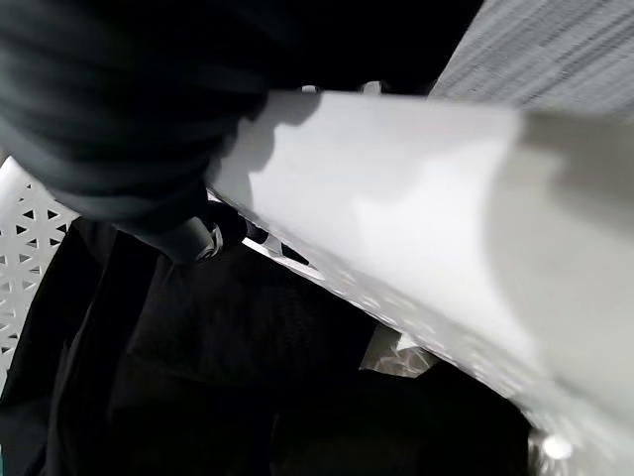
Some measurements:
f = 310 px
I'd like the distance from the camera to pixel (505, 386). A rough figure will do. Tell me briefly.

Along the camera's viewing axis, pixel (505, 386) is 8 cm out.

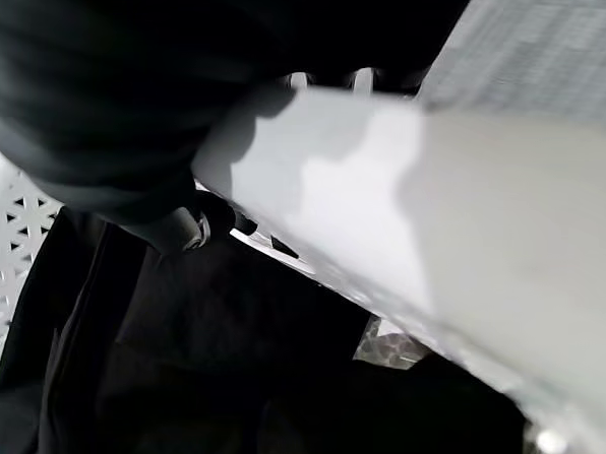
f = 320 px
I'd like the distance from the camera to pixel (280, 195). A rough figure will do. Tell me briefly.

Along the camera's viewing axis, pixel (280, 195) is 6 cm out.

